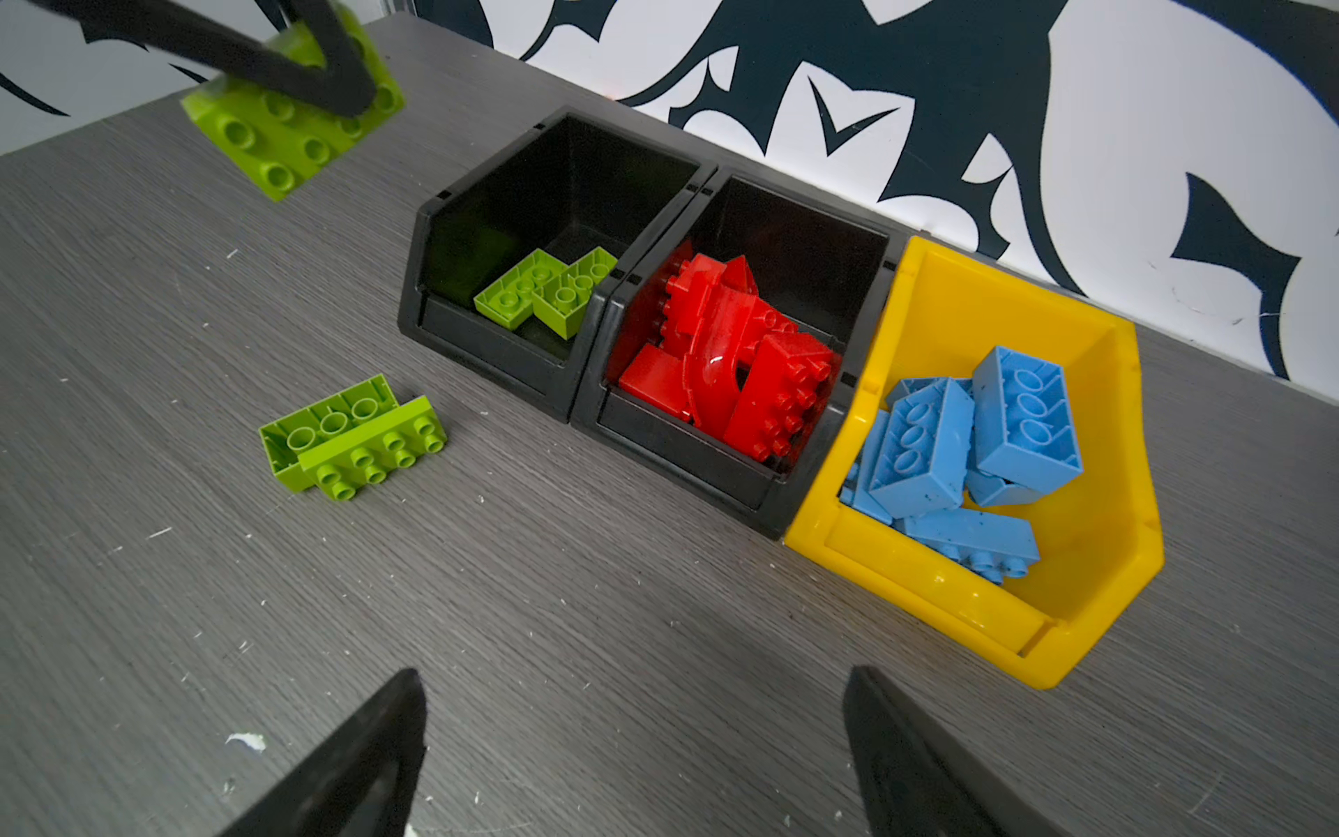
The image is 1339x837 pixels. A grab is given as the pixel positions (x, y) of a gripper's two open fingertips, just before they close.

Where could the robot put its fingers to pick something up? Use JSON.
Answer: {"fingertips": [[273, 485], [451, 427]]}

